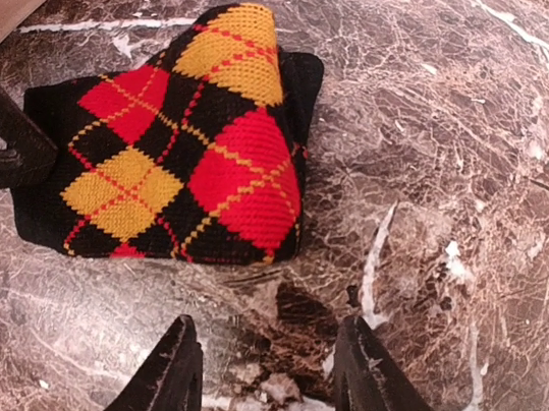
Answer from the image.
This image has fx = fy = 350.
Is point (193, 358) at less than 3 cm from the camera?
No.
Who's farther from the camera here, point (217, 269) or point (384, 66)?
point (384, 66)
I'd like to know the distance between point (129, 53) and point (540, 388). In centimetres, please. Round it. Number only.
26
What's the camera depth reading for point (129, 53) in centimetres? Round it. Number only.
16
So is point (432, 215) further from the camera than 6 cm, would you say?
Yes.
